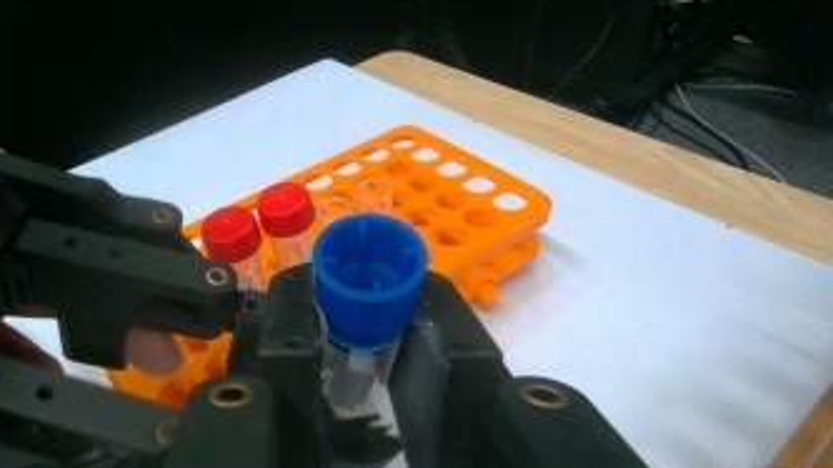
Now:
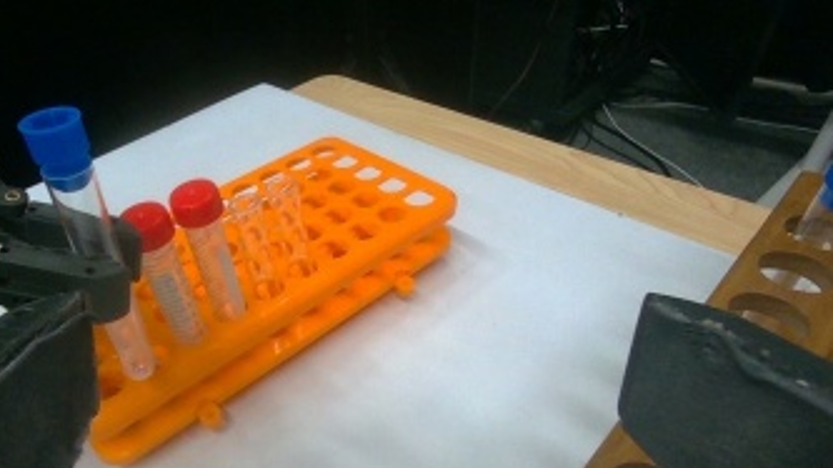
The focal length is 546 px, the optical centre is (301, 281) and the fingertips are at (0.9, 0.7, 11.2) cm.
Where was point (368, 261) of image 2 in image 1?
[455, 271]
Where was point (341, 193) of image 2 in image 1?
[422, 191]
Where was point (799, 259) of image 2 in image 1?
out of view
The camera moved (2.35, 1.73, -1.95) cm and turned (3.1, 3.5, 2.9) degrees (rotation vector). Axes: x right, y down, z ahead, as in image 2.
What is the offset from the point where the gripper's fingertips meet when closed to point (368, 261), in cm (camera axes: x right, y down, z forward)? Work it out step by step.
Match in image 1: (455, 271)
Lens distortion: small
With the camera's turn undone = (455, 271) rotated by (-3.1, -3.5, -2.9) degrees = (420, 294)
Parallax in x = 420 - 368 = 52 px
Pixels from centre = 420 - 301 = 119 px
Depth = (focal length · move right - pixels from centre · move ahead) / parallax = (546 · 2.35 - 119 · (-1.95)) / 52 = (1283.1 - (-232.05)) / 52 = 1515.15 / 52 = 29.1 cm
Right of the camera = (x - centre x) · depth / focal length = (368 - 301) · 29.1 / 546 = 3.6 cm
Down from the camera = (y - centre y) · depth / focal length = (261 - 281) · 29.1 / 546 = -1.1 cm
From the fingertips = (right, down, depth) - fingertips = (3.6, -1.1, 29.1) - (0.9, 0.7, 11.2) = (2.7, -1.8, 17.9) cm
Would the fingertips close on that exact spot? no
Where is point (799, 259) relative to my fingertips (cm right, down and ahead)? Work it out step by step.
Match in image 1: out of view, so can't triangulate
Depth ≈ 20.1 cm
Right of the camera ≈ 18.5 cm
Down from the camera ≈ -0.8 cm
From the fingertips = (right, down, depth) - fingertips = (18.5, -0.8, 20.1) - (0.9, 0.7, 11.2) = (17.6, -1.5, 8.9) cm
Would the fingertips close on that exact spot? no
